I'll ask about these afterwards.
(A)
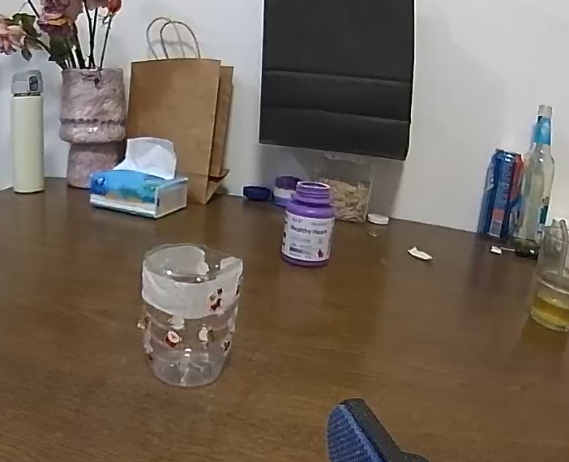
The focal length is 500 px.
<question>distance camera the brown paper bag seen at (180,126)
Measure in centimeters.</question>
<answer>87.1</answer>
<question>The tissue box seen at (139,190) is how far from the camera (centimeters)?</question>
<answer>73.9</answer>
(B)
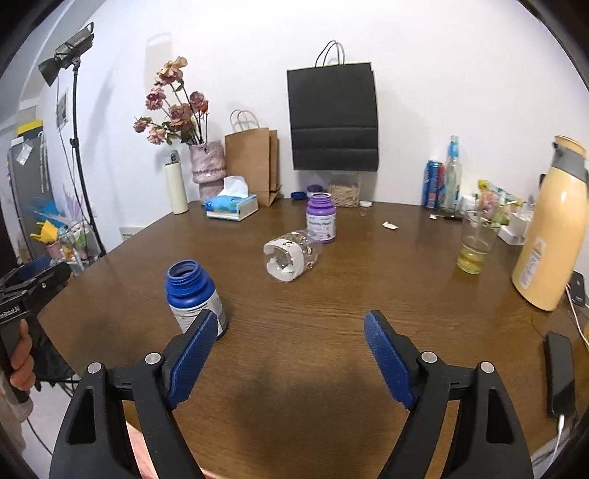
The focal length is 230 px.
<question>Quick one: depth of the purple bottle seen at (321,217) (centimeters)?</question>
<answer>44.1</answer>
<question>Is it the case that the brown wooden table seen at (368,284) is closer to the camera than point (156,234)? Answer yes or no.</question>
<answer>Yes</answer>
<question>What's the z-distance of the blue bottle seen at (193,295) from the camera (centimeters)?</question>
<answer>22.8</answer>
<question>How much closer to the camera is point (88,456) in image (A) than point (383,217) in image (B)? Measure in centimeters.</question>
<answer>33.3</answer>
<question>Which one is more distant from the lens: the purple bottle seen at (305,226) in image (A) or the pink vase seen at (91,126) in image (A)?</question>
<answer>pink vase</answer>
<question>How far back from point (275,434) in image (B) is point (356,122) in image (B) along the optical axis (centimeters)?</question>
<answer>35.8</answer>
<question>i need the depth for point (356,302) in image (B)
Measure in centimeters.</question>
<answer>31.0</answer>
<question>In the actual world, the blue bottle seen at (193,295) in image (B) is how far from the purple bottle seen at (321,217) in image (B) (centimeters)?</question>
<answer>29.3</answer>
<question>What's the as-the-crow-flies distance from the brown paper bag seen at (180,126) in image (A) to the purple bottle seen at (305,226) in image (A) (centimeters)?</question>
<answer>38.4</answer>
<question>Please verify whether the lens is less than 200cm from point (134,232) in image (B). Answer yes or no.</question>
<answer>Yes</answer>
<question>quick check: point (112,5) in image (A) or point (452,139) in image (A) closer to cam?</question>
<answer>point (112,5) in image (A)</answer>
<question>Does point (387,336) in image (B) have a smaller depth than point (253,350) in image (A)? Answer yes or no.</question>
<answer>Yes</answer>
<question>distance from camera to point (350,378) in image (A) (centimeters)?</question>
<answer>38.7</answer>
